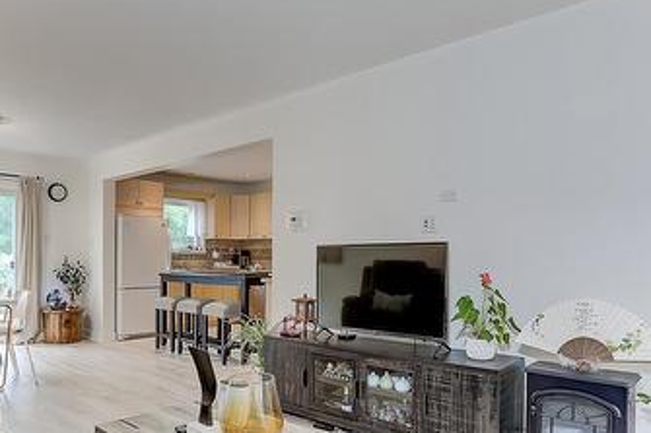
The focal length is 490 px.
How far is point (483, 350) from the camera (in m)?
2.652
